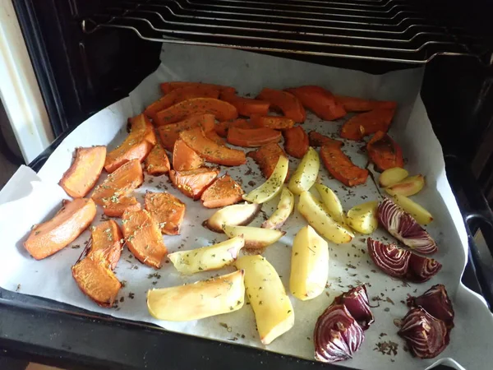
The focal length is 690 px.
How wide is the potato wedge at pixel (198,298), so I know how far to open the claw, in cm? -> about 3.0 cm
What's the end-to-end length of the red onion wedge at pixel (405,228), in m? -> about 0.070 m
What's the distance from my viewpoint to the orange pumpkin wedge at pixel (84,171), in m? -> about 0.705 m
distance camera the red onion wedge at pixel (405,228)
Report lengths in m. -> about 0.664 m
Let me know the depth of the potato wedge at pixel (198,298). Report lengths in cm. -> about 57.9 cm
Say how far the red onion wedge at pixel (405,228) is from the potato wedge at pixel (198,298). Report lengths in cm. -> about 21.7 cm
